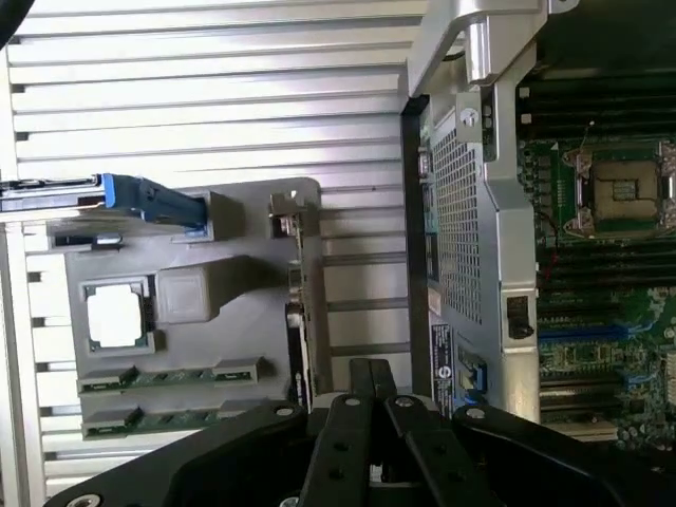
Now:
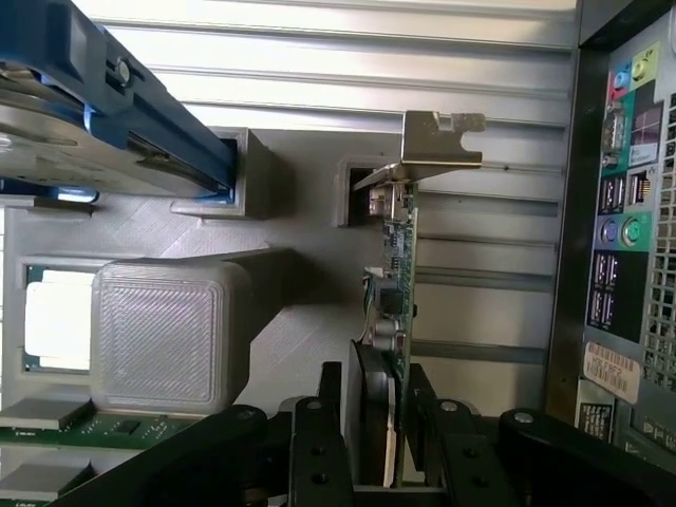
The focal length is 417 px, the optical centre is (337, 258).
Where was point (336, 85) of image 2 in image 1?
[262, 150]
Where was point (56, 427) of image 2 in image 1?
[118, 380]
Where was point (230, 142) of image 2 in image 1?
[200, 199]
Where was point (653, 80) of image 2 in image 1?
[429, 137]
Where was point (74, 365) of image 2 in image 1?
[123, 344]
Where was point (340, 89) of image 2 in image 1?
[265, 152]
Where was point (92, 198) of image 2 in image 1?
[118, 239]
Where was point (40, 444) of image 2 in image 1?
[109, 391]
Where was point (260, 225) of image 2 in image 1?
[224, 244]
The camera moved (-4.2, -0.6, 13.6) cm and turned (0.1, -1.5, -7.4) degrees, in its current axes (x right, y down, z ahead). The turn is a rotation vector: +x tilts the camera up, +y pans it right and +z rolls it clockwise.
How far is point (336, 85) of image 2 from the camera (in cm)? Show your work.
Match in image 1: (262, 150)
Lens distortion: small
Corrected for the turn = (262, 150) rotated by (-0.1, 1.5, 7.4) degrees = (288, 143)
Shift in y = 143 - 85 = 58 px
Pixels from centre = 143 - 258 = -115 px
Depth = (focal length * move down - pixels from centre * move ahead) / shift = (417 * (-0.6) - (-115) * 13.6) / 58 = (-250.2 - (-1564)) / 58 = 1313.8 / 58 = 22.7 cm
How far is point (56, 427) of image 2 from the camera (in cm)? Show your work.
Match in image 1: (118, 380)
Lens distortion: small
Corrected for the turn = (118, 380) rotated by (-0.1, 1.5, 7.4) degrees = (118, 351)
Shift in y = 351 - 427 = -76 px
Pixels from centre = 351 - 258 = 93 px
Depth = (focal length * move down - pixels from centre * move ahead) / shift = (417 * (-0.6) - 93 * 13.6) / (-76) = (-250.2 - 1264.8) / (-76) = -1515 / (-76) = 19.9 cm
